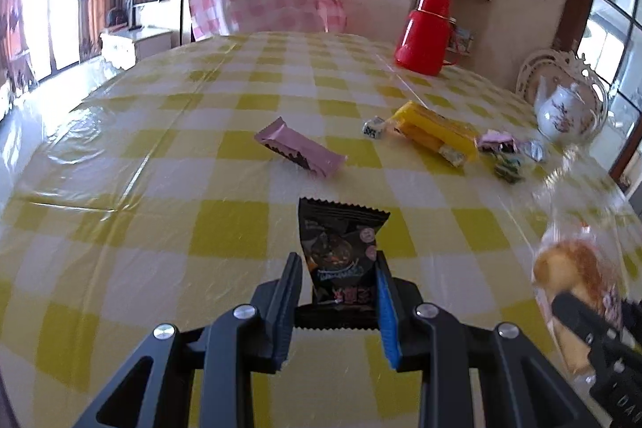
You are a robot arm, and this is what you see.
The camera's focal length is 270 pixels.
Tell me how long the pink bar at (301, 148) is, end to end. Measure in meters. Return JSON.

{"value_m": 0.081}

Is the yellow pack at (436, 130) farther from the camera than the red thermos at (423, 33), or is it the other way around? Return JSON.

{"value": "red thermos"}

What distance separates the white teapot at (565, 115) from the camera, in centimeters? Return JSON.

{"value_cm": 47.6}

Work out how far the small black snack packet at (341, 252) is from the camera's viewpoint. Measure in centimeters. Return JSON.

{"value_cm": 11.0}

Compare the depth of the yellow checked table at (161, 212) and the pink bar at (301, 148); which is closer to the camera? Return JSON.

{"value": "yellow checked table"}

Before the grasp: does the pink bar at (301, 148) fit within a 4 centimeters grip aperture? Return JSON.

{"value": true}

